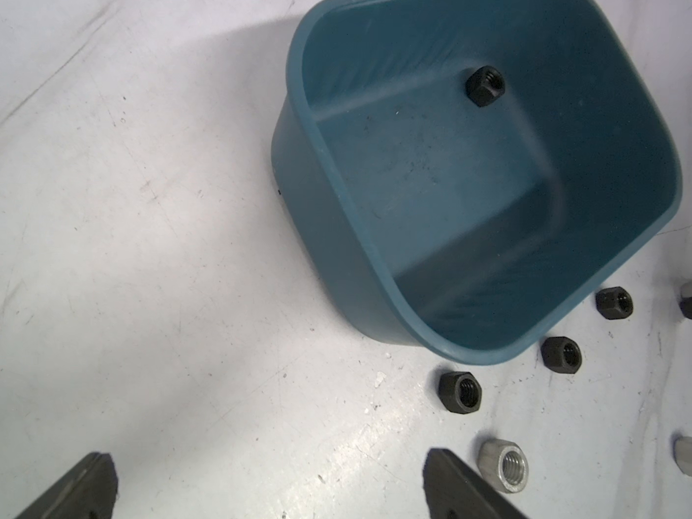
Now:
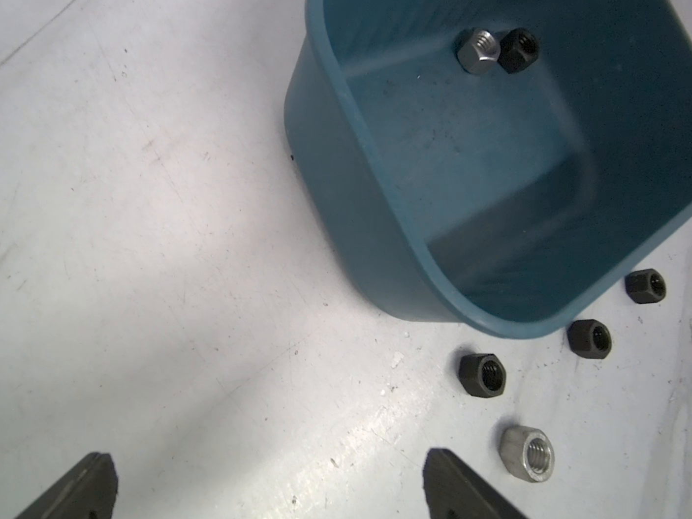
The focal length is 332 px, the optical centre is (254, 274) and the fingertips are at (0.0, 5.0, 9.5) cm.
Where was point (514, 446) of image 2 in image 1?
[490, 459]
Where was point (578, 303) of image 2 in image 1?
[543, 325]
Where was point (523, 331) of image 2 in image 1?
[486, 358]
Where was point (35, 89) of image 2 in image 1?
[41, 137]
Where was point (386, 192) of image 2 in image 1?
[359, 236]
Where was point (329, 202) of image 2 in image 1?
[312, 237]
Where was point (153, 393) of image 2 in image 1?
[151, 417]
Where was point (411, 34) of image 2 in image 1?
[389, 75]
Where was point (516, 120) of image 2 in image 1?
[488, 150]
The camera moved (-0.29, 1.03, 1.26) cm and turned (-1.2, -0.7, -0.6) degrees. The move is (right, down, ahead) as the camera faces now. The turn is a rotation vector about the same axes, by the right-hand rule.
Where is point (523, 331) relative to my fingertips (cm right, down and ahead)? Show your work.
Same point in image 1: (486, 358)
Lens distortion: small
Corrected for the turn = (486, 358) rotated by (1.2, 0.7, 0.6) degrees = (490, 354)
Parallax in x = 490 − 523 = -33 px
Pixels from centre = 490 − 254 = 236 px
Depth = (focal length × move right − pixels from centre × move ahead) ÷ parallax = (332 × (-0.29) − 236 × 1.26) ÷ (-33) = (-96.28 − 297.36) ÷ (-33) = -393.64 ÷ (-33) = 11.9 cm
Right of the camera ≈ 9.7 cm
Down from the camera ≈ 1.9 cm
Offset = (right, down, depth) − fingertips = (9.7, 1.9, 11.9) − (0.0, 5.0, 9.5) = (9.7, -3.1, 2.4) cm
If I closed now, would that point be between the fingertips? no
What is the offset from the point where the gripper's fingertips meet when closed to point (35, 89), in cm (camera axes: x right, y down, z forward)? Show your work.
Same point in image 1: (41, 137)
Lens distortion: small
Corrected for the turn = (41, 137) rotated by (1.2, 0.7, 0.6) degrees = (46, 128)
Parallax in y = 128 − 89 = 39 px
Pixels from centre = 128 − 274 = -146 px
Depth = (focal length × move down − pixels from centre × move ahead) ÷ parallax = (332 × 1.03 − (-146) × 1.26) ÷ 39 = (341.96 − (-183.96)) ÷ 39 = 525.92 ÷ 39 = 13.5 cm
Right of the camera ≈ -9.0 cm
Down from the camera ≈ -7.1 cm
Offset = (right, down, depth) − fingertips = (-9.0, -7.1, 13.5) − (0.0, 5.0, 9.5) = (-9.0, -12.1, 4.0) cm
If I closed now, would that point be between the fingertips? no
